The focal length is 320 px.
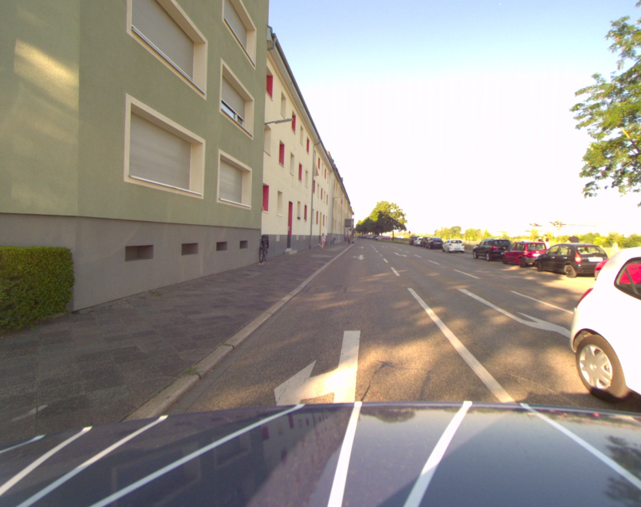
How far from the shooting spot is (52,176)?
18.4 feet

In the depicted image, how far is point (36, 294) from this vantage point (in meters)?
5.08

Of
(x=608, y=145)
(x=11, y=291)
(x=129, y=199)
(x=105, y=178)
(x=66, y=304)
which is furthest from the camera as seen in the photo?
(x=608, y=145)

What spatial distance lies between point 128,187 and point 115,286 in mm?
1971

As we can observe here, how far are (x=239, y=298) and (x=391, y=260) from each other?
45.3ft

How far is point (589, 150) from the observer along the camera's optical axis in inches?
573

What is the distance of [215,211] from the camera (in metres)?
10.7

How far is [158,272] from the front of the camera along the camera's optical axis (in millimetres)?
8152

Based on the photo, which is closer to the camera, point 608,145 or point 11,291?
point 11,291

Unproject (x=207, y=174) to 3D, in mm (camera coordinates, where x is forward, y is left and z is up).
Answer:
(10113, 3307, 2375)

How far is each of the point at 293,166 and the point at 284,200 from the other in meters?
3.62

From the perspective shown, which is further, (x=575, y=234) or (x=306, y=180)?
(x=306, y=180)

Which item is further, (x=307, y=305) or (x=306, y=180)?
(x=306, y=180)

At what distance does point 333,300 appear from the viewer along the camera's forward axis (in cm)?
831

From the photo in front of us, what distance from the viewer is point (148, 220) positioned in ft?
25.0

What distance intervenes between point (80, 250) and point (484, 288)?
10.2 meters

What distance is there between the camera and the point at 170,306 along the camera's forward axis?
7.36 metres

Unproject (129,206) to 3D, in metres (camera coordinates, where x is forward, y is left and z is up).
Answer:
(7.04, 3.79, 0.97)

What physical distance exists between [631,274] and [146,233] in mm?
8312

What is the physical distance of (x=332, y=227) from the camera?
45.2m

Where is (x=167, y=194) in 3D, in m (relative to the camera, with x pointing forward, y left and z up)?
(8.24, 3.61, 1.42)

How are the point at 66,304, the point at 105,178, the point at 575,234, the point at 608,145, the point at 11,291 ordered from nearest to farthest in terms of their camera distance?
1. the point at 11,291
2. the point at 66,304
3. the point at 105,178
4. the point at 608,145
5. the point at 575,234

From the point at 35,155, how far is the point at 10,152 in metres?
0.28
